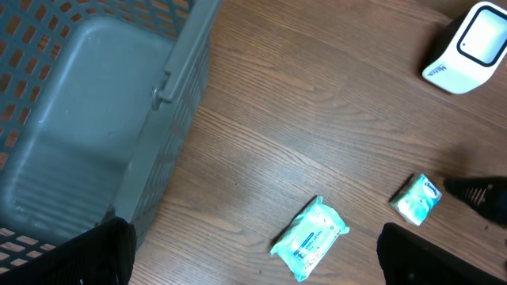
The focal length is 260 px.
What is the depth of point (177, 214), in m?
0.433
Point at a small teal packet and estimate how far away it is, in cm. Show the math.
Pixel: (303, 245)
Opposite edges: (286, 264), (334, 210)
Span in pixels = √((334 − 286)² + (264 − 210)²) = 72 px
Actual span ≈ 11.8 cm
Depth = focal length × actual span ÷ span in pixels = 260 × 11.8 ÷ 72 = 42.6 cm
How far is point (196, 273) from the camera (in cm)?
42.6
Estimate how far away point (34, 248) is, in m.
0.348
